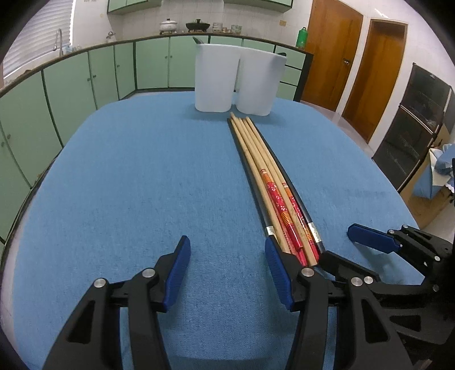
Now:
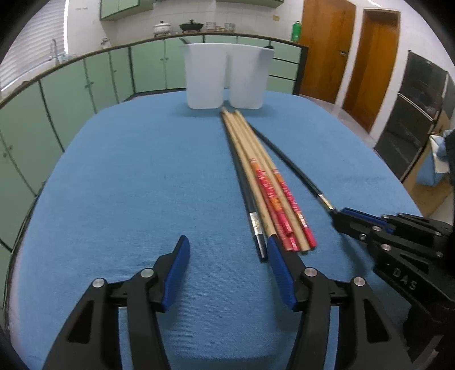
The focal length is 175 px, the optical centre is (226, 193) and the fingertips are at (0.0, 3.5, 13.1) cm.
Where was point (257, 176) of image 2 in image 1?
[268, 188]
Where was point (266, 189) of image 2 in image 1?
[278, 201]
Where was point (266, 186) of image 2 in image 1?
[278, 198]
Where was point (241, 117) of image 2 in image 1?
[251, 125]
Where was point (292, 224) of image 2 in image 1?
[302, 239]
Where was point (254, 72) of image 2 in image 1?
[266, 78]
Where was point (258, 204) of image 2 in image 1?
[270, 216]
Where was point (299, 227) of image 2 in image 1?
[308, 242]
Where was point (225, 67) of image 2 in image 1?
[236, 71]
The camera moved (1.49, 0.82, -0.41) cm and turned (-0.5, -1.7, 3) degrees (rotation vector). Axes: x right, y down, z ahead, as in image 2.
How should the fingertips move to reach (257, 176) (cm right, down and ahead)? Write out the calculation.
Same point in image 1: (268, 188)
Lens distortion: small
Corrected for the turn = (268, 188) rotated by (0.5, 1.7, -3) degrees = (273, 184)
Disparity in x = 273 − 257 = 16 px
Pixels from centre = 273 − 226 = 47 px
Depth = (focal length × move right − pixels from centre × move ahead) / disparity = (175 × 1.49 − 47 × (-0.41)) / 16 = (260.75 − (-19.27)) / 16 = 280.02 / 16 = 17.5 cm
Right of the camera = (x − centre x) × depth / focal length = (257 − 226) × 17.5 / 175 = 3.1 cm
Down from the camera = (y − centre y) × depth / focal length = (176 − 193) × 17.5 / 175 = -1.7 cm
From the fingertips = (right, down, depth) − fingertips = (3.1, -1.7, 17.5) − (0.0, 3.5, 13.1) = (3.1, -5.2, 4.4) cm
Would closing now pinch that exact spot? no
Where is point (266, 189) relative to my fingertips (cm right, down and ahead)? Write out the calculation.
Same point in image 1: (278, 201)
Lens distortion: small
Corrected for the turn = (278, 201) rotated by (0.5, 1.7, -3) degrees = (284, 197)
Disparity in x = 284 − 266 = 18 px
Pixels from centre = 284 − 226 = 58 px
Depth = (focal length × move right − pixels from centre × move ahead) / disparity = (175 × 1.49 − 58 × (-0.41)) / 18 = (260.75 − (-23.78)) / 18 = 284.53 / 18 = 15.8 cm
Right of the camera = (x − centre x) × depth / focal length = (266 − 226) × 15.8 / 175 = 3.6 cm
Down from the camera = (y − centre y) × depth / focal length = (189 − 193) × 15.8 / 175 = -0.4 cm
From the fingertips = (right, down, depth) − fingertips = (3.6, -0.4, 15.8) − (0.0, 3.5, 13.1) = (3.6, -3.9, 2.7) cm
Would closing now pinch that exact spot? no
